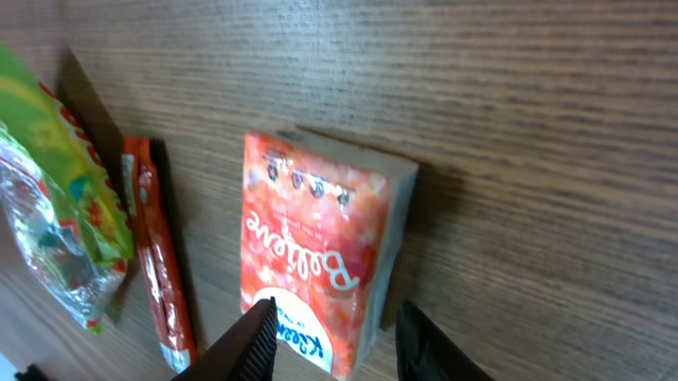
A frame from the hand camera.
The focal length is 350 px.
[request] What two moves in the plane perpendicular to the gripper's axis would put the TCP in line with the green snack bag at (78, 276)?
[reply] Shift 173 millimetres left and 77 millimetres down.
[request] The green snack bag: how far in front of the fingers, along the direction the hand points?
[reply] Estimated 110 millimetres.
